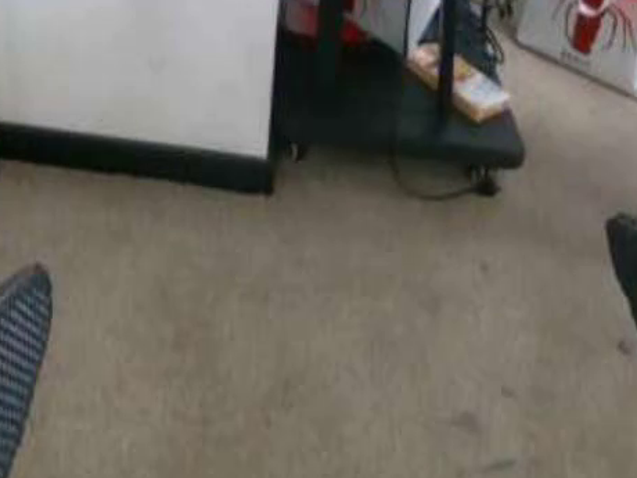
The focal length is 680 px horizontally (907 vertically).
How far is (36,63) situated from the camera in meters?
0.939

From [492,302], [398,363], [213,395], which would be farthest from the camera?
[492,302]

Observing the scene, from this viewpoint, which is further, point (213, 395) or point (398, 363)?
point (398, 363)

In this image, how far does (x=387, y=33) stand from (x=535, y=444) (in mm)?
597

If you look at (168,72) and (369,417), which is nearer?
(369,417)

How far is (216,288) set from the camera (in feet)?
2.958

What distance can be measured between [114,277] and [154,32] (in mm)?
264

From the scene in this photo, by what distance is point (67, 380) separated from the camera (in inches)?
30.12

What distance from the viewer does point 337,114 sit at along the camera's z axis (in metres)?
1.089

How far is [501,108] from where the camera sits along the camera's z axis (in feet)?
3.823

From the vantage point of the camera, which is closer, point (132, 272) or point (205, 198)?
point (132, 272)

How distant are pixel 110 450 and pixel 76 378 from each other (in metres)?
0.093

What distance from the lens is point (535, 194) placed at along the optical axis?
1.171 metres

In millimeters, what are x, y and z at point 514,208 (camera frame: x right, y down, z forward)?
(323, -37, 1136)

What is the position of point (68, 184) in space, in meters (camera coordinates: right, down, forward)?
(-0.376, -0.060, 0.990)

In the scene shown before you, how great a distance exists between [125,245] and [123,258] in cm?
2.1

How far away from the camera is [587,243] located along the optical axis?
1.104 m

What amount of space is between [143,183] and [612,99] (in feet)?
3.297

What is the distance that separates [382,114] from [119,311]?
19.64 inches

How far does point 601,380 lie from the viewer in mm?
909

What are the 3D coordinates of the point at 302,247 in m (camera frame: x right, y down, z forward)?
(-0.023, 0.010, 0.985)

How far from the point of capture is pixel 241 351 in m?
0.837

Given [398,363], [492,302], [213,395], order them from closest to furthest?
[213,395], [398,363], [492,302]
